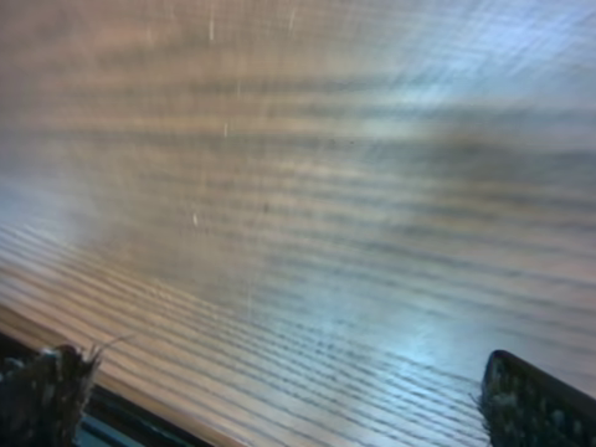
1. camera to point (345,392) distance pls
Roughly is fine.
182 mm.
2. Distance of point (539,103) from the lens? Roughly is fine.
133 mm.
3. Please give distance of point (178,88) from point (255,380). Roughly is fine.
144 mm.
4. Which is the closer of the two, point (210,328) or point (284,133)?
Point (284,133).
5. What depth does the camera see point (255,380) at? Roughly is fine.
199 mm.
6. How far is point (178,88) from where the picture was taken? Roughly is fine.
180 mm.
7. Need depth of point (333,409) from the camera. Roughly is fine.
186 mm.
